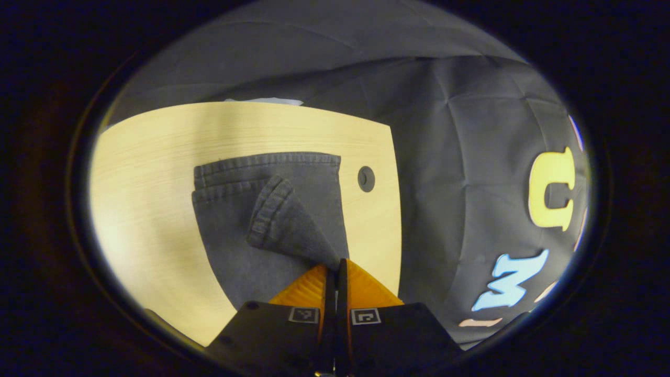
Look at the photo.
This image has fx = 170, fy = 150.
(1) What's the distance to point (341, 312) from the camera position, in millimeters? A rough figure will do.
Solution: 63 millimetres
(2) please estimate depth for point (260, 298)
(Unit: millimeters) A rough figure will do.
Solution: 179 millimetres
(3) Can you estimate how far point (232, 156) is from point (204, 140), in millimeters? A rough figure will do.
Solution: 51 millimetres
